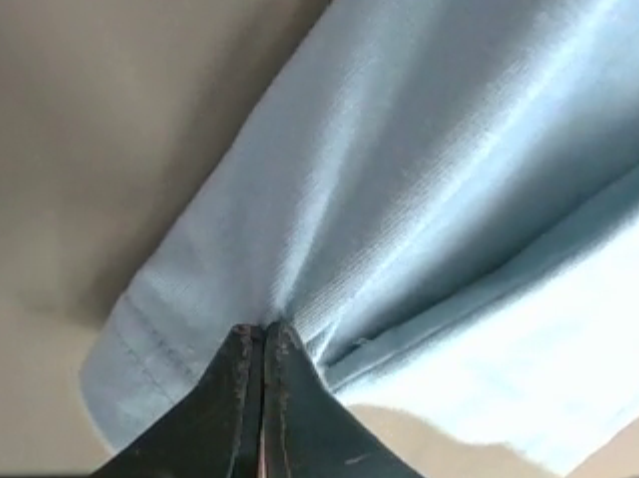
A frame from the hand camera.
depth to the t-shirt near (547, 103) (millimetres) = 163
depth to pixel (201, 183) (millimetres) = 157
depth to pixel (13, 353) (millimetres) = 175
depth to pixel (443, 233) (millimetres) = 182
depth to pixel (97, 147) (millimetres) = 142
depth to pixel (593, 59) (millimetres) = 161
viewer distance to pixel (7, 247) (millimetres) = 153
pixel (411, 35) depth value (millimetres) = 142
